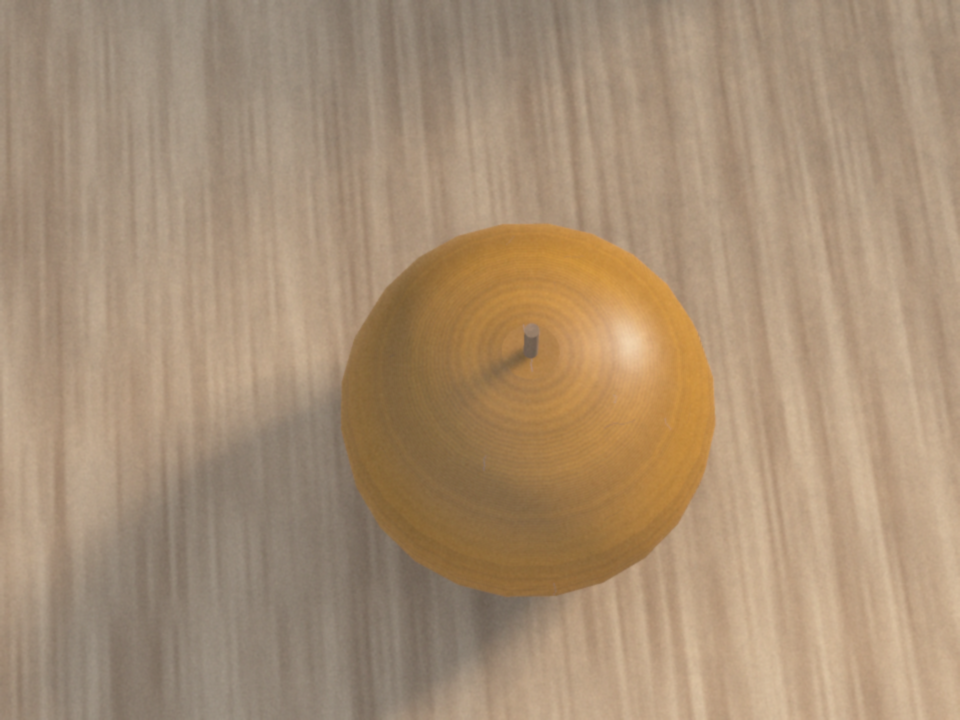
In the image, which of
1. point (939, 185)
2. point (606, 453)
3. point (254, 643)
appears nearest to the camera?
point (606, 453)

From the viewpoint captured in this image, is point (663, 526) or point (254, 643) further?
point (254, 643)

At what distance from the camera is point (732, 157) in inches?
16.53

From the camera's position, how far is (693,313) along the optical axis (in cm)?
40.8

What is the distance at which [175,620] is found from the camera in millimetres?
387

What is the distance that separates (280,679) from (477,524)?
6.6 cm

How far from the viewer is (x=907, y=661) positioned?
0.38 meters

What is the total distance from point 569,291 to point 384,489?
0.05m

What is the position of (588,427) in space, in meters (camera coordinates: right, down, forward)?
(0.018, 0.011, 0.336)

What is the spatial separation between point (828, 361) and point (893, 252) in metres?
0.03

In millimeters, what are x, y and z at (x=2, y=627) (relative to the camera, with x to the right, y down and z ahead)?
(-93, 52, 386)

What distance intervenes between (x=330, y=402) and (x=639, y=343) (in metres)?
0.08

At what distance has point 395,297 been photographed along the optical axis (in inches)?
13.92

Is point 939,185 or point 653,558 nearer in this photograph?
point 653,558

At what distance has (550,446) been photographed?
335mm

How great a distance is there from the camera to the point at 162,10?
1.418ft

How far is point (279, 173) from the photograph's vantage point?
0.42 m

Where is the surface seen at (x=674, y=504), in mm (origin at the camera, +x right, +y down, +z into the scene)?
(34, 26, 352)

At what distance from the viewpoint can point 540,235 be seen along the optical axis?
35.5 centimetres

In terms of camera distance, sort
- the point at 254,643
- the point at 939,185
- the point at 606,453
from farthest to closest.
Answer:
1. the point at 939,185
2. the point at 254,643
3. the point at 606,453

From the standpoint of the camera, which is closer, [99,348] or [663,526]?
[663,526]

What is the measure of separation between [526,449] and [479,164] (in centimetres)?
10.2

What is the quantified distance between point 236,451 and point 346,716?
0.190 ft
